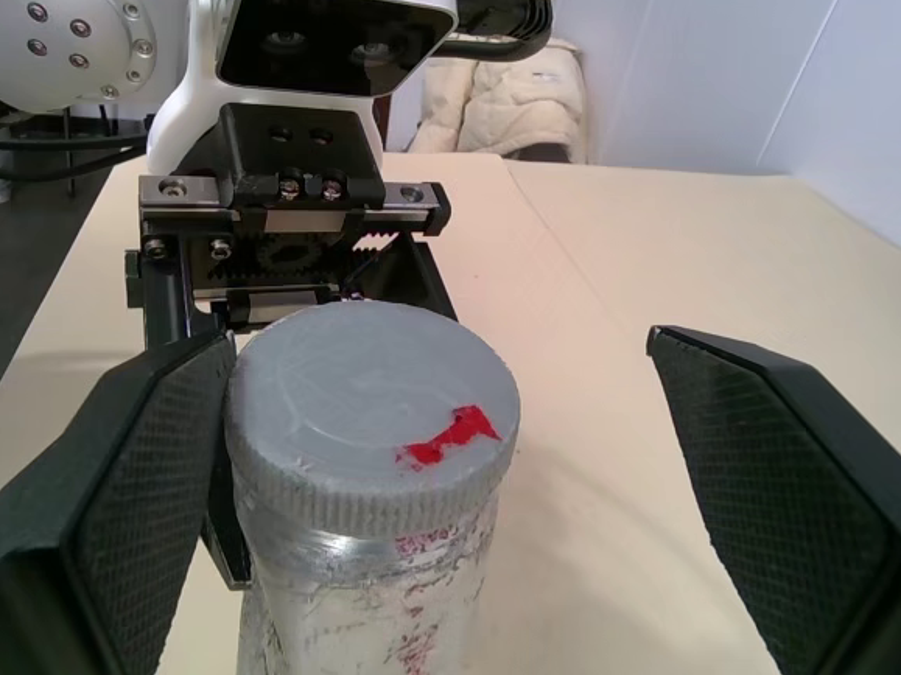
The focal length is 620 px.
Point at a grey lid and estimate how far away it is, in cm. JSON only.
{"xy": [343, 384], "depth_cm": 9.5}
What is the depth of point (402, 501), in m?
0.079
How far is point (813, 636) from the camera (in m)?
0.065
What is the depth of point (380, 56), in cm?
13.3
